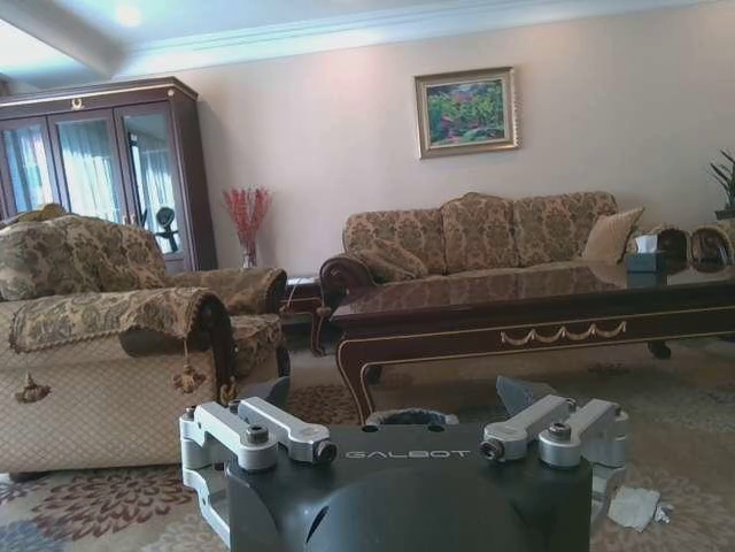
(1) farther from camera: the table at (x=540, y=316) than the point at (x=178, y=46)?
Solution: no
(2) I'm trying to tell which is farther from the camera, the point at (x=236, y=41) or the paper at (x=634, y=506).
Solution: the point at (x=236, y=41)
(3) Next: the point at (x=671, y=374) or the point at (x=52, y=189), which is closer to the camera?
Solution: the point at (x=671, y=374)
